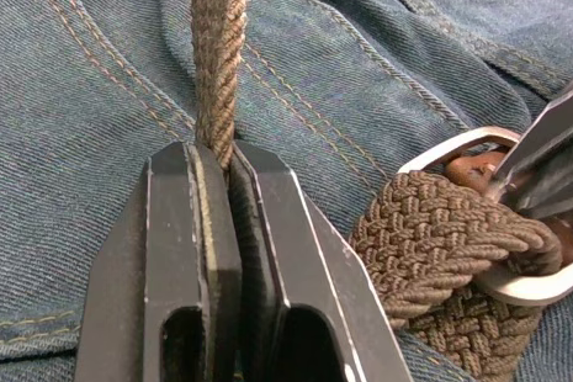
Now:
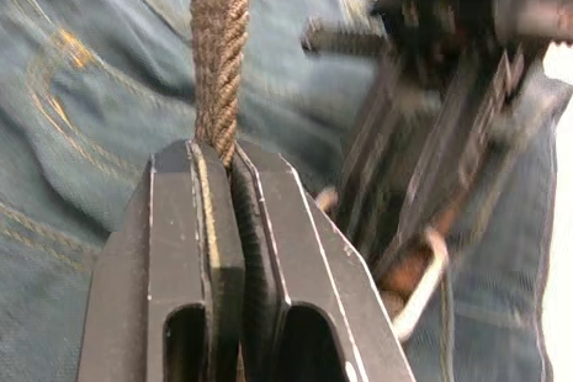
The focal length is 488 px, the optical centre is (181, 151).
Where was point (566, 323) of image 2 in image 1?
out of view
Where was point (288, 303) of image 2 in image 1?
on the gripper
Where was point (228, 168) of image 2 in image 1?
on the gripper
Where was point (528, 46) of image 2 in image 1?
out of view
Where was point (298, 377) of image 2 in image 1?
on the gripper
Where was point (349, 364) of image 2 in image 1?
on the gripper
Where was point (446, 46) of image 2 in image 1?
out of view
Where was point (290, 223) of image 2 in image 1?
on the gripper
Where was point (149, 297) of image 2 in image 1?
on the gripper
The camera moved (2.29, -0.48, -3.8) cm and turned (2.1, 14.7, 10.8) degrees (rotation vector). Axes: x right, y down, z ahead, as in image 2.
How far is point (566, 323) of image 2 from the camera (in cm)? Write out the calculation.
Match in image 1: out of view, so can't triangulate
Depth by eye ~ 18.8 cm
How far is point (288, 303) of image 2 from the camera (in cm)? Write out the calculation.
Match in image 1: it moves with the camera, so can't triangulate
Depth by eye ~ 5.7 cm
